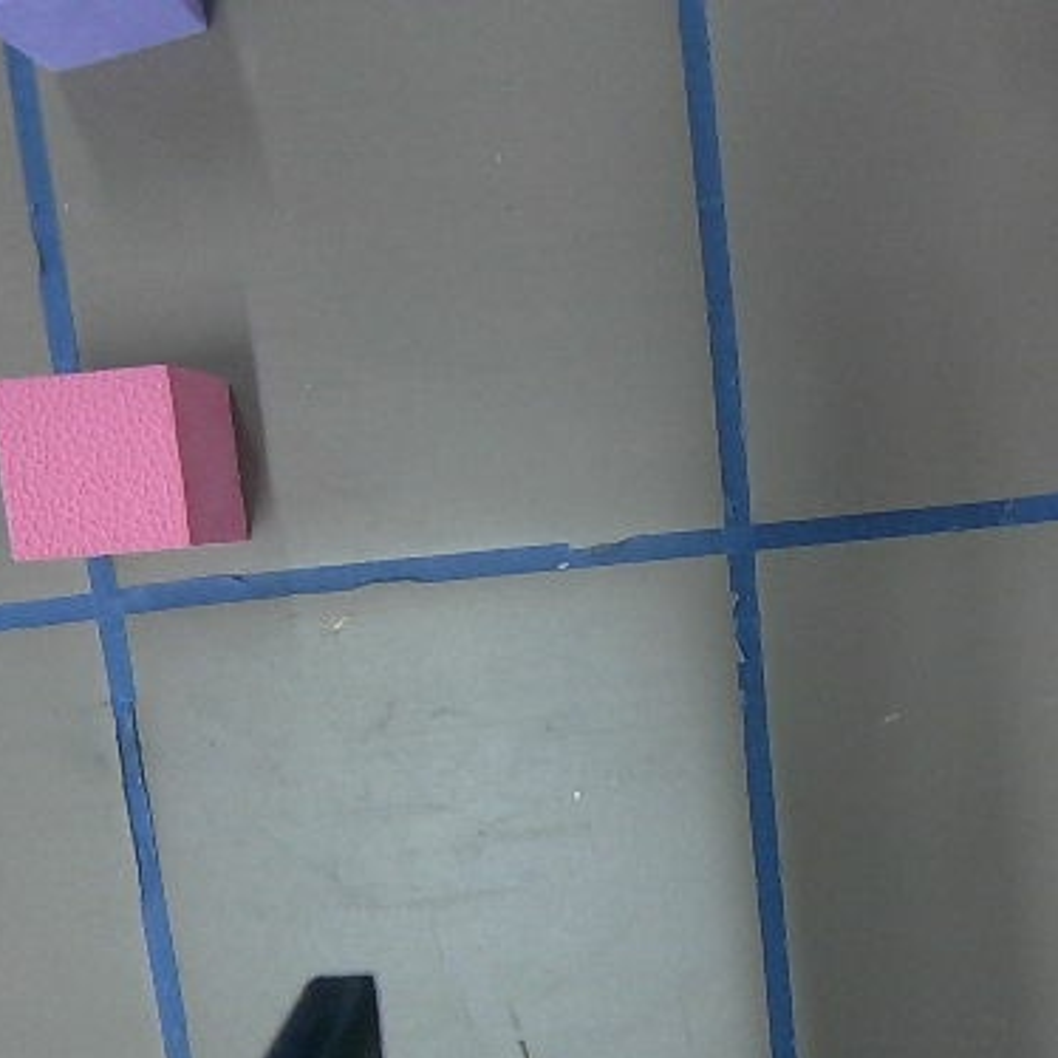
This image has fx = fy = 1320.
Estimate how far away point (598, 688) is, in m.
0.50
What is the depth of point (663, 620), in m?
0.50
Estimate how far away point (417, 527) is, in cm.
49.5
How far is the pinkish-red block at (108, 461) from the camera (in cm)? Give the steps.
Actual size ~ 7.7 cm
Endpoints: (1, 472), (235, 450)
Apparent size = sqrt((235 - 1)**2 + (472 - 450)**2) = 235 px
Distance = focal length * actual size / apparent size = 1320 * 7.7 / 235 = 43.3 cm
